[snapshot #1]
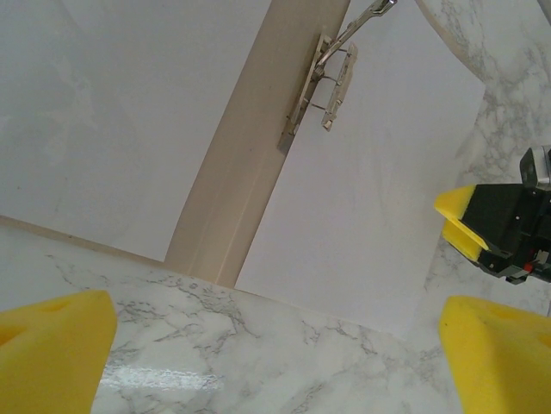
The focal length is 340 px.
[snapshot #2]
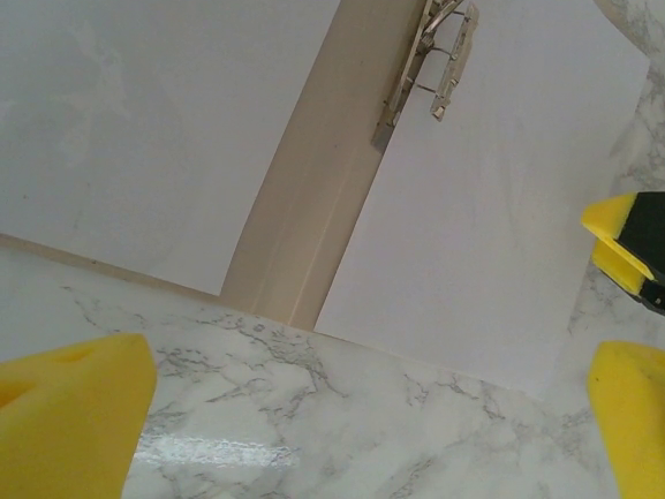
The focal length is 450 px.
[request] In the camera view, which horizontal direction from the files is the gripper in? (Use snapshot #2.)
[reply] left
